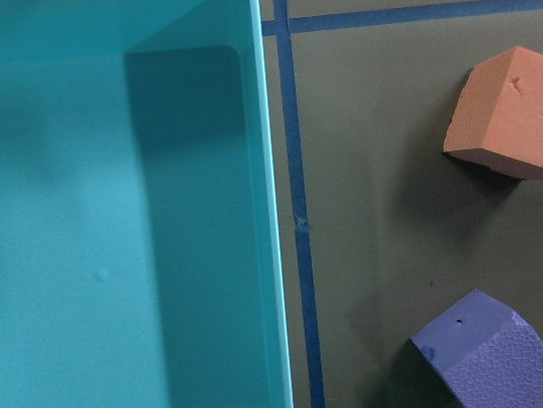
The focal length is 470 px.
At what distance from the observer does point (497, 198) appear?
33.4cm

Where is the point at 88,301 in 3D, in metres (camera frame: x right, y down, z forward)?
(-0.130, 0.069, 0.327)

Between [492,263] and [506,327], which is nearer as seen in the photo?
[506,327]

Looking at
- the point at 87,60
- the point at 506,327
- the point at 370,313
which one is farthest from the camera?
the point at 370,313

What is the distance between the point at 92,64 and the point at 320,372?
0.883 ft

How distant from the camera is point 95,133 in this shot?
31.7 centimetres

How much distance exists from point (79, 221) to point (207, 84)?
0.13m

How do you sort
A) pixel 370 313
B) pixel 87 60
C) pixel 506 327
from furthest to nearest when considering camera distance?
pixel 370 313 > pixel 87 60 > pixel 506 327

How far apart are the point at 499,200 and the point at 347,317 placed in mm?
135

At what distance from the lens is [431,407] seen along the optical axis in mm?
345

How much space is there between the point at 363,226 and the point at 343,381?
0.376 ft

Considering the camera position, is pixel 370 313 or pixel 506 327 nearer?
pixel 506 327

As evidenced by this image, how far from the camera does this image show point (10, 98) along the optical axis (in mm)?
313

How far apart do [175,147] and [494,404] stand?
0.26 metres

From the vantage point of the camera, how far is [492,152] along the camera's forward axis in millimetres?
278

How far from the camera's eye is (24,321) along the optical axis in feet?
1.07

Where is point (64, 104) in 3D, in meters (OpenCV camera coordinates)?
(-0.142, -0.068, 0.315)

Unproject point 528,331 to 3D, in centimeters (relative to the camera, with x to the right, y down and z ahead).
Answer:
(15.3, 7.6, 28.2)

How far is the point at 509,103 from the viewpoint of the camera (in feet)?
0.90

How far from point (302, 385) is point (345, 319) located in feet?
0.19

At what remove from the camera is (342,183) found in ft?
1.08

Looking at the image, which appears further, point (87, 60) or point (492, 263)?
point (492, 263)

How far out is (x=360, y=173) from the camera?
1.078 feet
